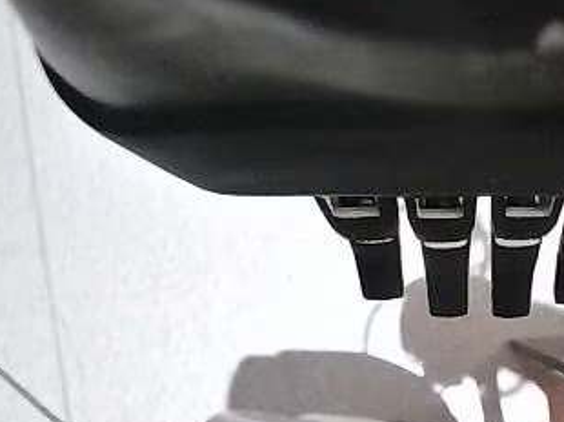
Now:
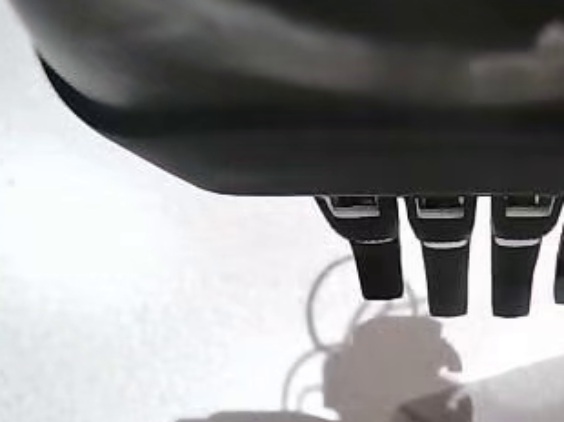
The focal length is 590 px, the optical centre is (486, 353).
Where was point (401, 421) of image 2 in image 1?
[506, 354]
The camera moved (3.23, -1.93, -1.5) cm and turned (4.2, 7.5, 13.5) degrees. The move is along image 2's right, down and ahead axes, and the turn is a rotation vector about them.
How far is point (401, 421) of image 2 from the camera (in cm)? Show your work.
In image 1: (506, 354)
Lens distortion: small
Corrected for the turn = (506, 354) rotated by (-4.2, -7.5, -13.5) degrees = (434, 401)
Parallax in x = 434 - 401 = 33 px
Pixels from centre = 434 - 486 = -52 px
Depth = (focal length × move right - pixels from centre × move ahead) / parallax = (590 × 3.23 - (-52) × (-1.5)) / 33 = (1905.7 - 78) / 33 = 1827.7 / 33 = 55.4 cm
